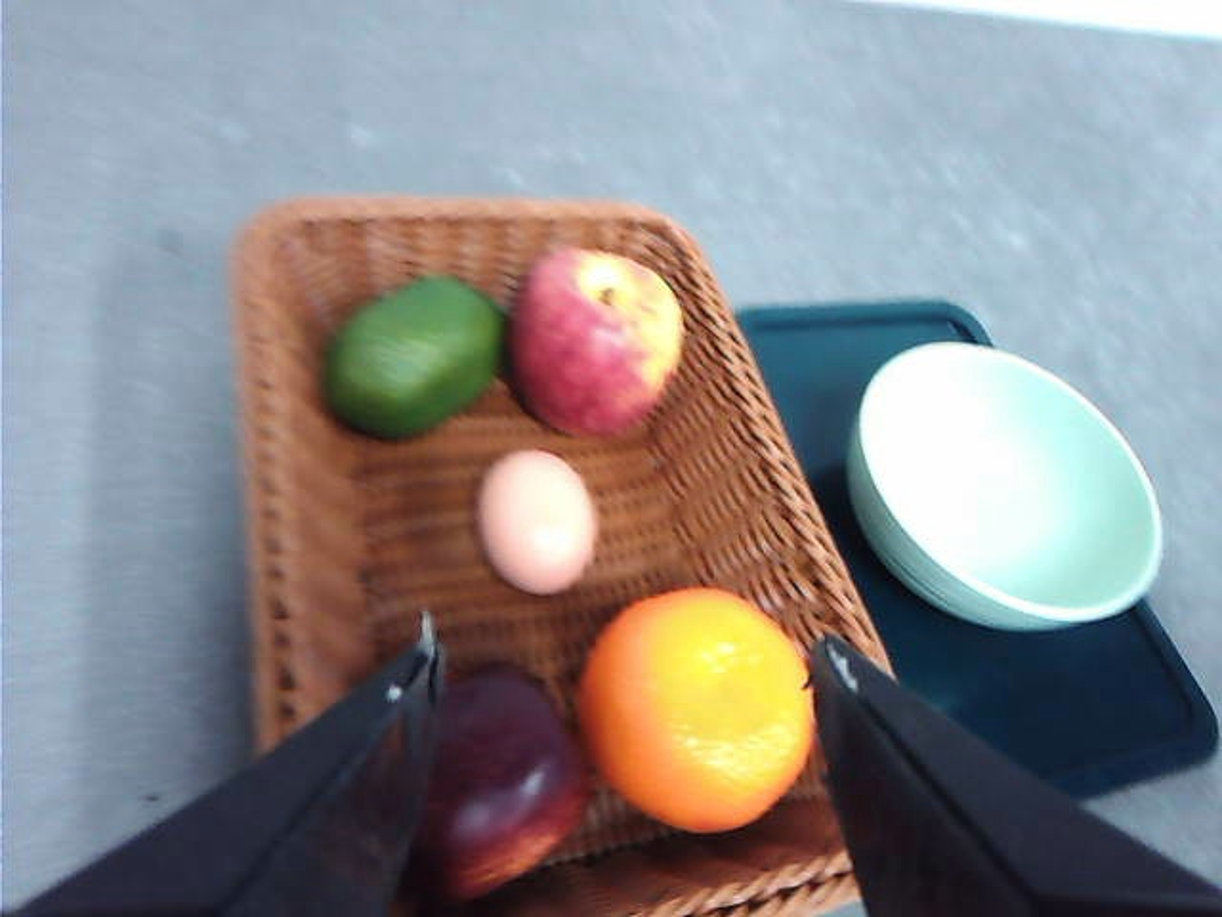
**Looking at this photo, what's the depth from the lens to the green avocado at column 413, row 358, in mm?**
Somewhere near 328 mm.

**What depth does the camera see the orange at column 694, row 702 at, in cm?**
It's about 26.9 cm away.

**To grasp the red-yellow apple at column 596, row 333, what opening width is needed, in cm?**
The red-yellow apple at column 596, row 333: about 6.9 cm.

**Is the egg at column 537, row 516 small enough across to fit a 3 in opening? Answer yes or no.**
yes

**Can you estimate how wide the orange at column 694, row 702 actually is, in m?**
Approximately 0.076 m.

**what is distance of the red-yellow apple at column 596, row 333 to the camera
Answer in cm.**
Roughly 33.5 cm.

